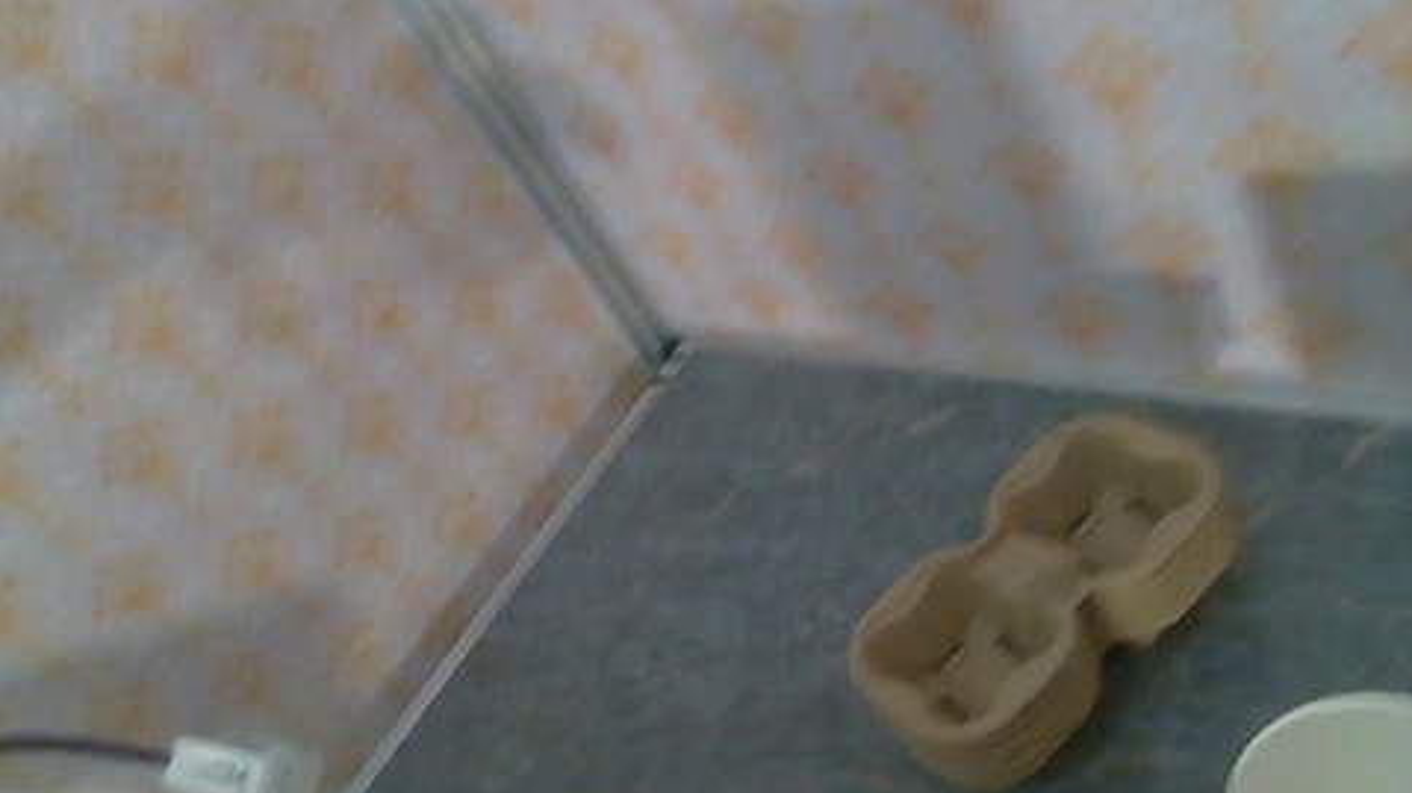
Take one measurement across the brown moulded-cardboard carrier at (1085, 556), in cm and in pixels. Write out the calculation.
Actual size ≈ 21.6 cm
Edges: (904, 738), (1196, 446)
Apparent size = √((1196 - 904)² + (738 - 446)²) = 413 px
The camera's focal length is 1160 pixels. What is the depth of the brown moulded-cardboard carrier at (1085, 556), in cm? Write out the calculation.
Distance from the camera = focal length · actual size / apparent size = 1160 · 21.6 / 413 = 60.7 cm
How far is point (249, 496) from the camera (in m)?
0.879
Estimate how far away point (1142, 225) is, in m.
0.688
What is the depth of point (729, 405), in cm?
96.8
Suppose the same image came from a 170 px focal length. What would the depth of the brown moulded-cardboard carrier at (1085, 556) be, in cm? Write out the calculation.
Distance from the camera = focal length · actual size / apparent size = 170 · 21.6 / 413 = 8.9 cm
